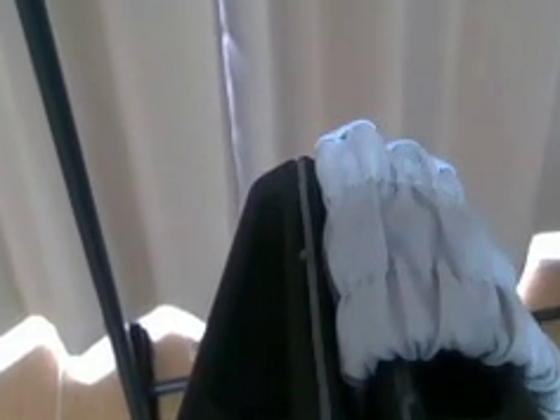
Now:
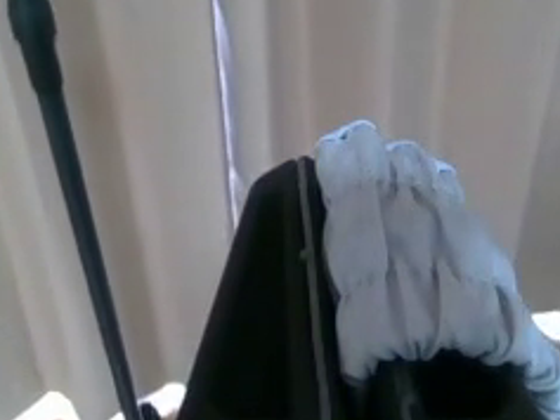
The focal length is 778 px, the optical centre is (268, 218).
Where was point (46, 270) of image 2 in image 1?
[17, 153]
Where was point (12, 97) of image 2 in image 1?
out of view
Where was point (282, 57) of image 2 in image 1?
out of view
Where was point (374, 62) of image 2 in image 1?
out of view
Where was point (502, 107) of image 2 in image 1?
out of view
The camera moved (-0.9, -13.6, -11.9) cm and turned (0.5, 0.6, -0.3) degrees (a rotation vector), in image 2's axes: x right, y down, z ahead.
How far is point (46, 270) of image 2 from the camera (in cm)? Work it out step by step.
Match in image 1: (17, 153)
Lens distortion: small
Without the rotation = (17, 153) rotated by (-0.5, -0.6, 0.3) degrees = (8, 158)
Shift in y = 158 - 270 = -112 px
Pixels from centre = 158 - 218 = -60 px
Depth = (focal length * move down - pixels from centre * move ahead) / shift = (778 * (-13.6) - (-60) * (-11.9)) / (-112) = (-10580.8 - 714) / (-112) = -11294.8 / (-112) = 100.8 cm
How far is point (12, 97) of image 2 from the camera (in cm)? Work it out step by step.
Match in image 1: out of view, so can't triangulate
Depth ≈ 82.8 cm
